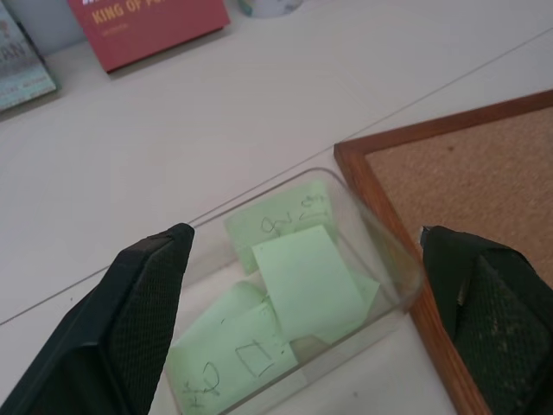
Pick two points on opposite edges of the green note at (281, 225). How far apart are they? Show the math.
Physical size ≈ 6.5 cm
Edges: (233, 246), (330, 204)
Apparent size = √((330 − 233)² + (246 − 204)²) = 106 px
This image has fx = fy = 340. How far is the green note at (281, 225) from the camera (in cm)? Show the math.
Distance from the camera = focal length × physical size ÷ apparent size = 340 × 6.5 ÷ 106 = 20.8 cm
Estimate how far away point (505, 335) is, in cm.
6.5
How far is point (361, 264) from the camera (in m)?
0.231
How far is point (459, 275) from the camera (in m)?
0.080
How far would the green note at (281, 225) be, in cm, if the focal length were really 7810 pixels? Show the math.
Distance from the camera = focal length × physical size ÷ apparent size = 7810 × 6.5 ÷ 106 = 478.9 cm
